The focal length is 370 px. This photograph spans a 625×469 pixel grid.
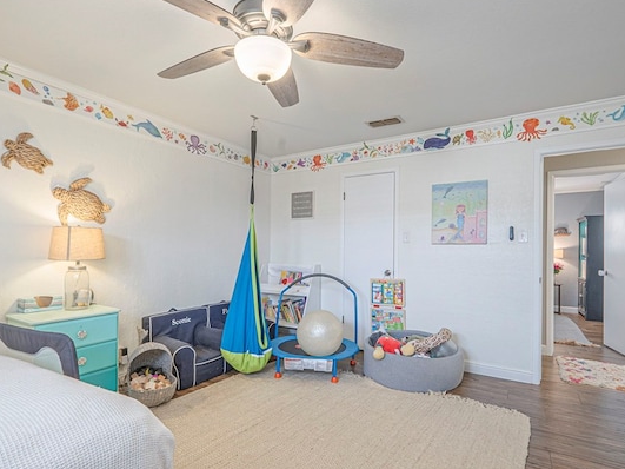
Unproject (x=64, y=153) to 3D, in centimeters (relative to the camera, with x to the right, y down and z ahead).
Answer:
(-184, -60, 272)

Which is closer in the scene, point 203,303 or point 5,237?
point 5,237

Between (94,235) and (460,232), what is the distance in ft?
10.2

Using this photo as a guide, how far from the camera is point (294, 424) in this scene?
2381mm

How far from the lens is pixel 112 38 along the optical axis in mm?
2084

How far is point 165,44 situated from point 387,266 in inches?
112

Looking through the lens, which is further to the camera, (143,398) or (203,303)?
(203,303)

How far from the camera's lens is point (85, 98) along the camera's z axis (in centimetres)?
283

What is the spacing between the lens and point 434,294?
3.67m

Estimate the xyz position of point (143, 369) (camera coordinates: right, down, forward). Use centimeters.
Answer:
(-133, 106, 287)

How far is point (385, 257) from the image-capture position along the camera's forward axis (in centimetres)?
396

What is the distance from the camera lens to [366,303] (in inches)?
161

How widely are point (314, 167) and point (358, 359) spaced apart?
2.27 m

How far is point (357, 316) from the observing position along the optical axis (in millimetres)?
3991

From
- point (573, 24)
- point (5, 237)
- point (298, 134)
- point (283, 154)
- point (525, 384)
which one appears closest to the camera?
point (573, 24)

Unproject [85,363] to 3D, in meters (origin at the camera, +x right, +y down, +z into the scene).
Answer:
(-1.45, 0.82, 2.34)

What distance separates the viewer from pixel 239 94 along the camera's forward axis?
282cm

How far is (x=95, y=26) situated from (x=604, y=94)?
349cm

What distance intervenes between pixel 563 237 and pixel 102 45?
8.05 m

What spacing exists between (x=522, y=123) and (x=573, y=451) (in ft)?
8.32

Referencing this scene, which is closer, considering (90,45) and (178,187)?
(90,45)

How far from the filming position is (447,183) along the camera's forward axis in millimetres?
3613

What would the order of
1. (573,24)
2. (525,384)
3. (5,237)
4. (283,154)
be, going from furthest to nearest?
1. (283,154)
2. (525,384)
3. (5,237)
4. (573,24)
